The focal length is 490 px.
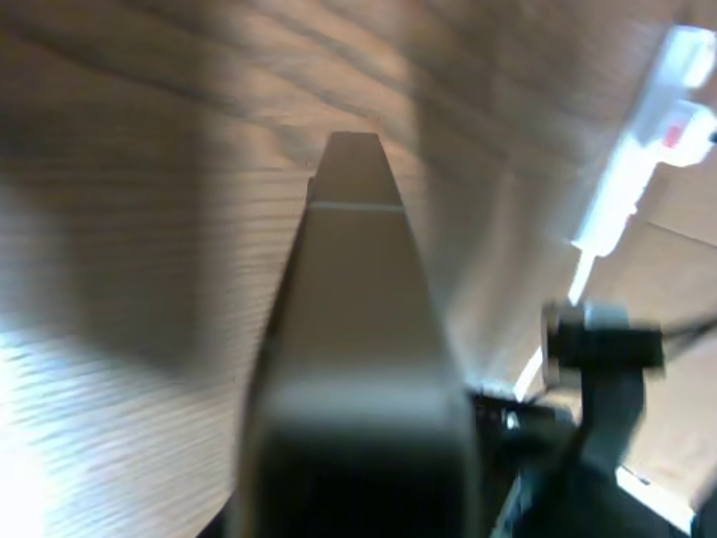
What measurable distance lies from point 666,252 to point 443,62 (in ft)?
2.616

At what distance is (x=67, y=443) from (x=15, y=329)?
4.4cm

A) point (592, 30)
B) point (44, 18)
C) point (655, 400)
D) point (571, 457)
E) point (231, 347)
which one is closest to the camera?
point (44, 18)

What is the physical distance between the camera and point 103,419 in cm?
14.3

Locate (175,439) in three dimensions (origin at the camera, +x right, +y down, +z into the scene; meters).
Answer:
(-0.066, 0.061, 0.172)

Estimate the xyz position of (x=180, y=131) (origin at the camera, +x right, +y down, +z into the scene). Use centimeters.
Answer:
(-4.6, -3.5, 12.2)

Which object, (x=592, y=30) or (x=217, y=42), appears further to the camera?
(x=592, y=30)

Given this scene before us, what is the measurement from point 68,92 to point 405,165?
0.441 feet

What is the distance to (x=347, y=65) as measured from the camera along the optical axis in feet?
0.514

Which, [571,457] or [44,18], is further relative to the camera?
[571,457]

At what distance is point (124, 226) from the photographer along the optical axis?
122 millimetres

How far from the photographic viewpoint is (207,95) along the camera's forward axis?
123 mm

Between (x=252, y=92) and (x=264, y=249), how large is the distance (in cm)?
5.2

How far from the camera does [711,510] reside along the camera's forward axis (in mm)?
141

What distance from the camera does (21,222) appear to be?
0.103 metres

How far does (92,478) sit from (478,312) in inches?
10.97

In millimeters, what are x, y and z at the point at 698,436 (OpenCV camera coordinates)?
(559, 276, 828)

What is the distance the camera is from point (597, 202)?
477 mm

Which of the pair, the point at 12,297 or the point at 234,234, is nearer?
the point at 12,297

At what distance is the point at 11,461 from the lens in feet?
0.411

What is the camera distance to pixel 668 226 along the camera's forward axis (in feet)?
2.711

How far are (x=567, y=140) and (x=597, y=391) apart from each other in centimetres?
20.2

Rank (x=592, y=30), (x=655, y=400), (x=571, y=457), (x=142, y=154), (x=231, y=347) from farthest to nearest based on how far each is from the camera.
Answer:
(x=655, y=400)
(x=592, y=30)
(x=571, y=457)
(x=231, y=347)
(x=142, y=154)
